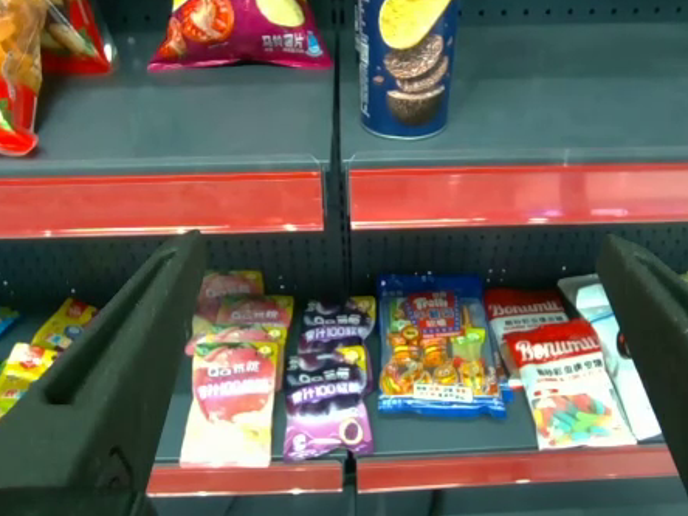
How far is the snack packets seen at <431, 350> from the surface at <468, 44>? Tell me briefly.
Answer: About 383 mm apart.
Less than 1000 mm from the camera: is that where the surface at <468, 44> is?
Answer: Yes.
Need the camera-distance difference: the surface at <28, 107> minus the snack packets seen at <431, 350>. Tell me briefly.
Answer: Estimated -290 mm.
